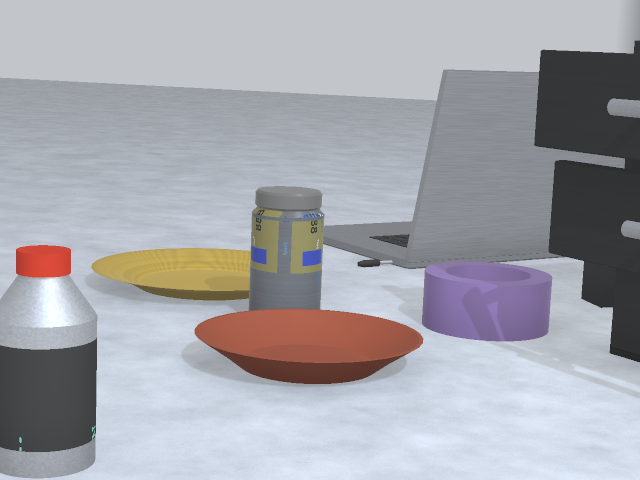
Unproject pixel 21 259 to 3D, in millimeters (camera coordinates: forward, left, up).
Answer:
(685, 164, -11)

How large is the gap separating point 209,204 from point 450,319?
2.683ft

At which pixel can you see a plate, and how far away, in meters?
(308, 343), 0.997 meters

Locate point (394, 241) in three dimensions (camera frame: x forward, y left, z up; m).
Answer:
(1.473, -0.088, -0.002)

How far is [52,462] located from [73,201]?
1.140 meters

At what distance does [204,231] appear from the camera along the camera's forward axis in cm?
157.1

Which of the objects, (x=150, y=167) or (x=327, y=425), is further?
(x=150, y=167)

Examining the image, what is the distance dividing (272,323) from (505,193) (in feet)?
1.564

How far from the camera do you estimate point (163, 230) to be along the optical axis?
5.136 ft

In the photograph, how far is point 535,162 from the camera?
1404 mm

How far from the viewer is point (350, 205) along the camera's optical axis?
1878 millimetres

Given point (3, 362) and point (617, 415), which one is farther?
point (617, 415)

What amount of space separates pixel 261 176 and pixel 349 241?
773mm

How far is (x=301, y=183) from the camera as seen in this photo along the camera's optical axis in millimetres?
2136

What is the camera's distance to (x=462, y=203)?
137.1 cm

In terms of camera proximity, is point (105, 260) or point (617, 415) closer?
point (617, 415)

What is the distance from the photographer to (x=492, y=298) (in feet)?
3.428

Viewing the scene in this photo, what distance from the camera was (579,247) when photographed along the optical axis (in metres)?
0.926
